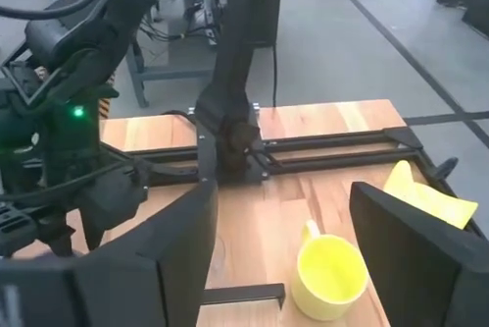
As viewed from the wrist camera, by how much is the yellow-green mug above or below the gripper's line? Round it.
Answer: To bring the jaws onto the yellow-green mug vertically in the wrist view, the gripper should travel 27 cm down.
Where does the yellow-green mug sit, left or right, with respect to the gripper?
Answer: With respect to the fingers, the yellow-green mug is located on the right.
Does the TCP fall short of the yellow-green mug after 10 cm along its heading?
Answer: yes
